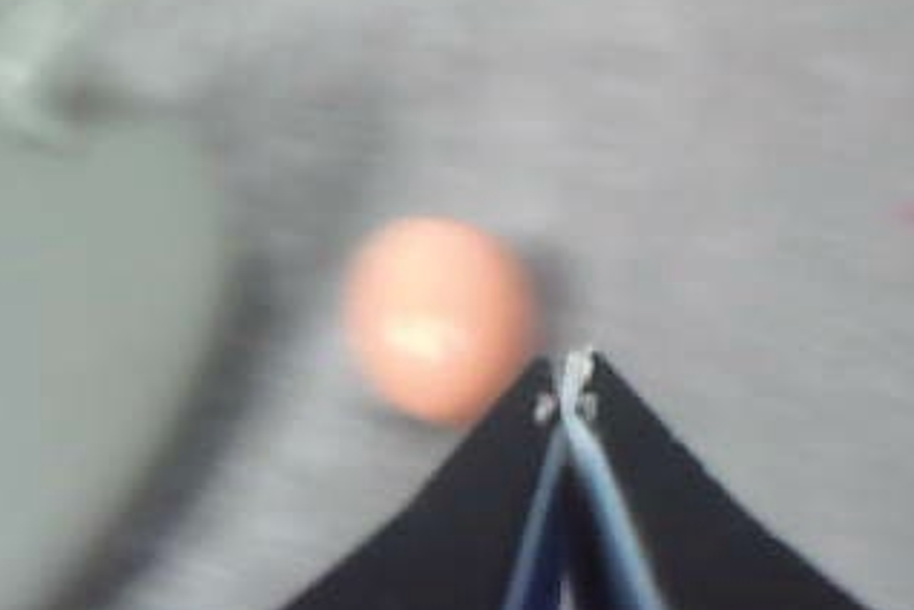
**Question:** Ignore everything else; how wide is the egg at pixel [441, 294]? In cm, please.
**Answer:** 4.8 centimeters.

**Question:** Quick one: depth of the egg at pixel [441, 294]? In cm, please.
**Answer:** 31.8 centimeters.

